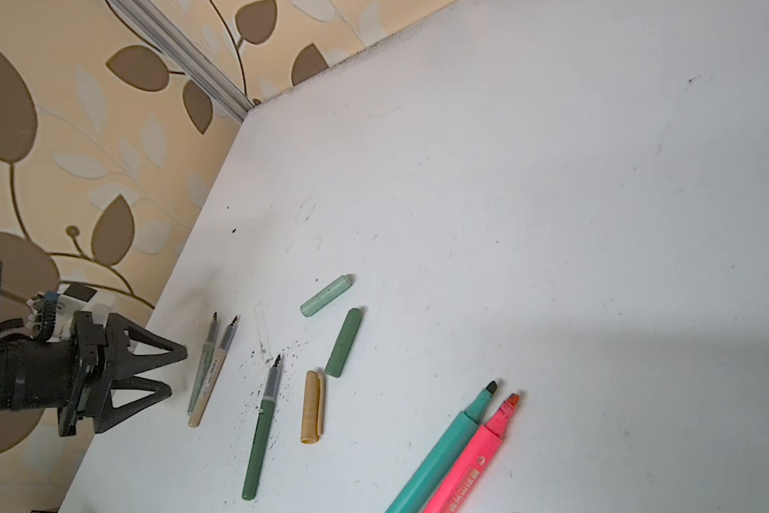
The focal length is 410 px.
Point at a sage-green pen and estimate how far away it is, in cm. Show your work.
Location: (210, 344)
Opposite edges: (192, 412), (216, 313)
Size in the image = sqrt((216 - 192)^2 + (412 - 313)^2) = 102 px
Real size: about 11.9 cm
Depth = focal length * real size / size in the image = 410 * 11.9 / 102 = 47.8 cm
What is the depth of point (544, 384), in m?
0.25
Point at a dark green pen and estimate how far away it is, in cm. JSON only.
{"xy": [275, 369], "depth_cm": 40.2}
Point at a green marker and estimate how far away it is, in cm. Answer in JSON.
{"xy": [431, 472], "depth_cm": 26.0}
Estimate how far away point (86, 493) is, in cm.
54.0
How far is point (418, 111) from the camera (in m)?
0.45
